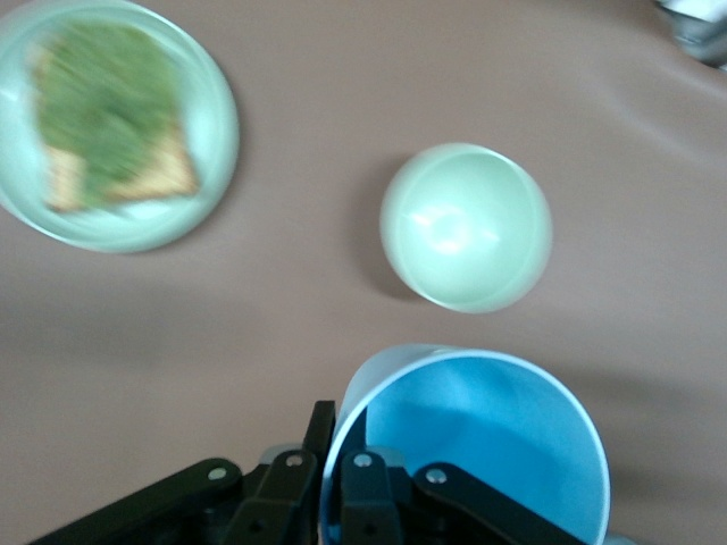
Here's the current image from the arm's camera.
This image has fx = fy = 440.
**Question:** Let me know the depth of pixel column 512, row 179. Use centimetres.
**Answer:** about 37.0 cm

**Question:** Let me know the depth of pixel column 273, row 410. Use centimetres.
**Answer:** about 40.4 cm

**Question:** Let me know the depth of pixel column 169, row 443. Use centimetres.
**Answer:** about 39.3 cm

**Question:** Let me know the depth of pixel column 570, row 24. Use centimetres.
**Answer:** about 42.2 cm

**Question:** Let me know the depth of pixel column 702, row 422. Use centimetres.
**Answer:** about 46.4 cm

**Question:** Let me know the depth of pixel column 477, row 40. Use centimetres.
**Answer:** about 41.1 cm

